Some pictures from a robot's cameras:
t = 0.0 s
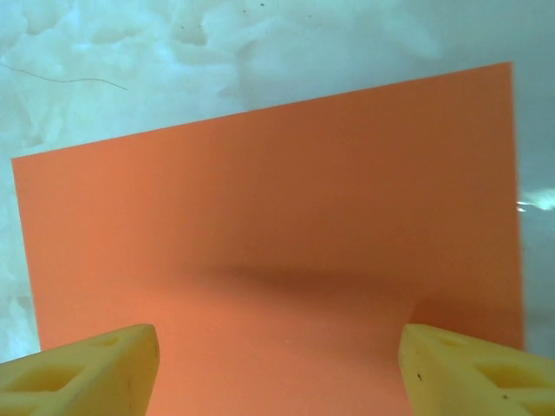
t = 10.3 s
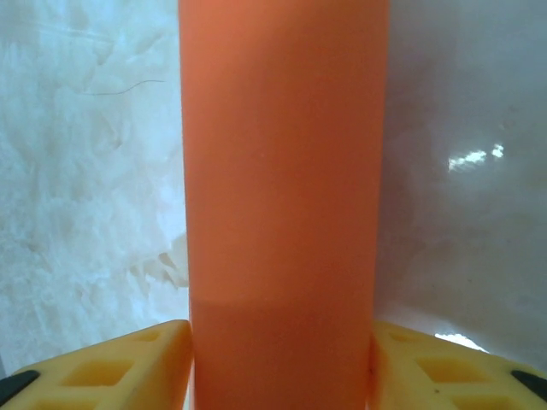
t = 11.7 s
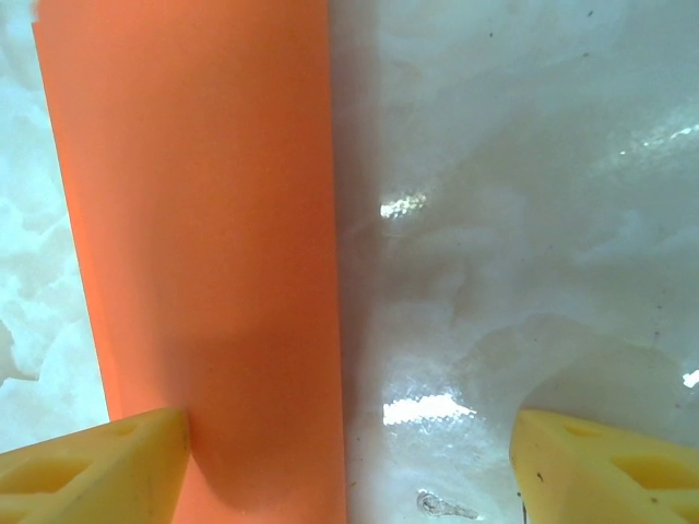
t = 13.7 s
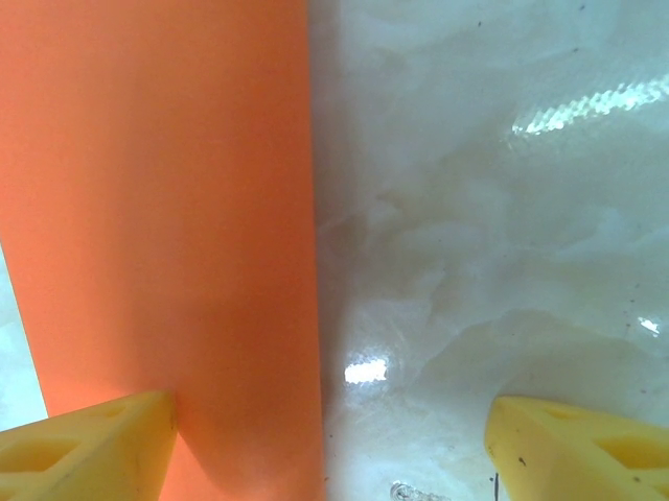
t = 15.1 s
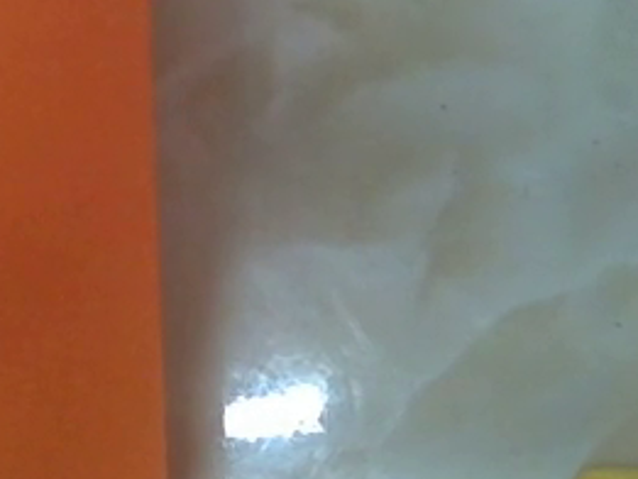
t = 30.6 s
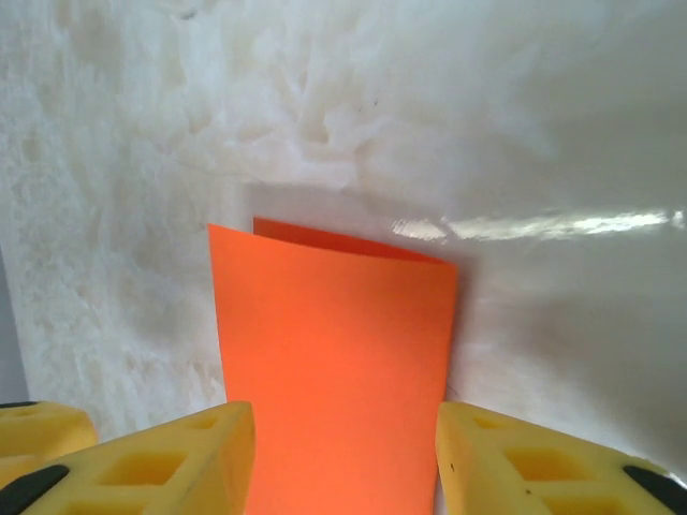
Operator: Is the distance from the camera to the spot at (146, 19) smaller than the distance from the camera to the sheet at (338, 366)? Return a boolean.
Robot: False
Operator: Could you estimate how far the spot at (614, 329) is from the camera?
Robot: Approximately 3.7 inches.
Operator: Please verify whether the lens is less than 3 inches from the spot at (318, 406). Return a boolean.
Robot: False
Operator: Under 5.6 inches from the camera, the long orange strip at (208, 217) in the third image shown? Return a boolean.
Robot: True
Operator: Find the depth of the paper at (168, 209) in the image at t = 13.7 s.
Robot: Approximately 3.4 inches.
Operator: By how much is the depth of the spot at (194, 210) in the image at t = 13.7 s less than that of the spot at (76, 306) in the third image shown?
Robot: 1.7 inches.
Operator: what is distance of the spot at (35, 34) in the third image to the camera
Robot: Approximately 4.1 inches.
